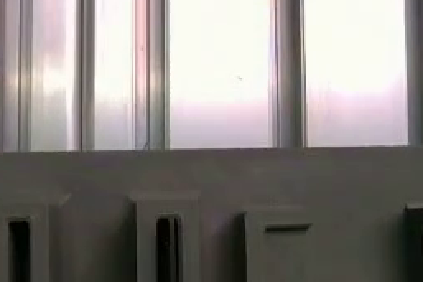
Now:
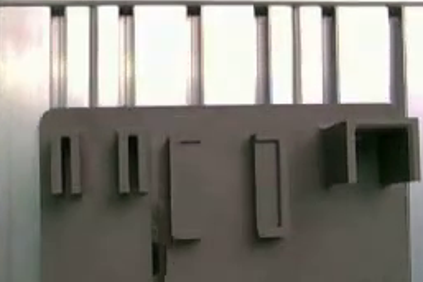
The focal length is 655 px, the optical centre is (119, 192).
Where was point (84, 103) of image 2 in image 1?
[66, 142]
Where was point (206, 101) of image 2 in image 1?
[311, 138]
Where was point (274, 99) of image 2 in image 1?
out of view
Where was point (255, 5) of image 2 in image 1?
out of view
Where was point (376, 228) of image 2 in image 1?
out of view
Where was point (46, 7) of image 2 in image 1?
out of view
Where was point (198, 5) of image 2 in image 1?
out of view
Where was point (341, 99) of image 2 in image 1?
out of view
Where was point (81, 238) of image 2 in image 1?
out of view
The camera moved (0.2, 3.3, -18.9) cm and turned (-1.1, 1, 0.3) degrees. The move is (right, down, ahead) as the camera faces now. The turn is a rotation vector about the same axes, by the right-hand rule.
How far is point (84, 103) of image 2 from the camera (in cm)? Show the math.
Match in image 1: (66, 142)
Lens distortion: small
Without the rotation = (66, 142) rotated by (1.1, -1, -0.3) degrees = (54, 130)
Parallax in x = 54 - 84 = -30 px
Pixels from centre = 54 - 119 = -65 px
Depth = (focal length × move right - pixels from centre × move ahead) / parallax = (655 × 0.2 - (-65) × (-18.9)) / (-30) = (131 - 1228.5) / (-30) = -1097.5 / (-30) = 36.6 cm
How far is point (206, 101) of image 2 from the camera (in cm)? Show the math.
Match in image 1: (311, 138)
Lens distortion: small
Without the rotation = (311, 138) rotated by (1.1, -1, -0.3) degrees = (299, 125)
Parallax in x = 299 - 206 = 93 px
Pixels from centre = 299 - 119 = 180 px
Depth = (focal length × move right - pixels from centre × move ahead) / parallax = (655 × 0.2 - 180 × (-18.9)) / 93 = (131 - (-3402)) / 93 = 3533 / 93 = 38.0 cm
